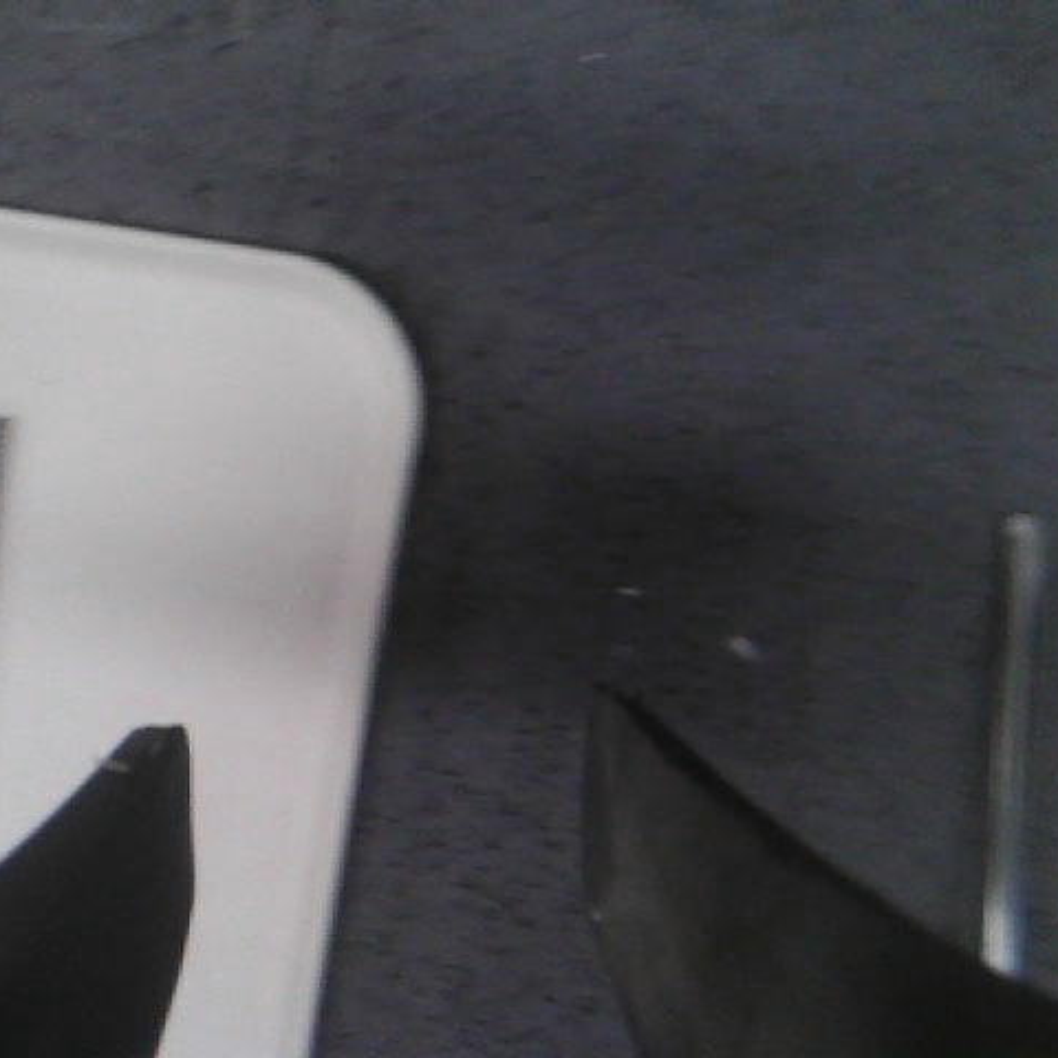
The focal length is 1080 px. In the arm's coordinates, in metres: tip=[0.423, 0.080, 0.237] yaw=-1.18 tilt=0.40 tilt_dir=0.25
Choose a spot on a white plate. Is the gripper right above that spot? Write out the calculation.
White plate: at (212, 402)
Where the gripper would land: (366, 676)
Gap right in the picture ≈ -0.032 m
Gap up in the picture ≈ 0.059 m
Picture right, in the arm's axes = (cos(yaw), sin(yaw)) = (cos(-1.18), sin(-1.18)) = (0.381, -0.925)
Picture up, in the arm's axes = (-sin(yaw), cos(yaw)) = (0.925, 0.381)
Move = gap right · picture right + gap up · picture up = -0.032 · (0.381, -0.925) + 0.059 · (0.925, 0.381) = (0.042, 0.052) m
New position = tip + move = (0.423, 0.080) + (0.042, 0.052) = (0.465, 0.132) m
Distance to move = √(0.042² + 0.052²) = 0.067 m
Lined up (within 0.02 m)? 0.067 ≥ 0.02, so no
